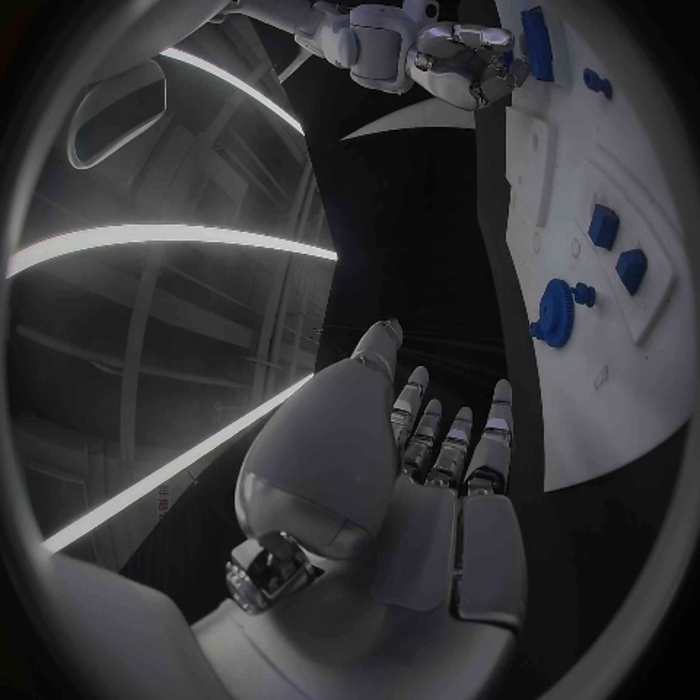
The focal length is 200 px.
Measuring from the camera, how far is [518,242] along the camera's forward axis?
21.9cm
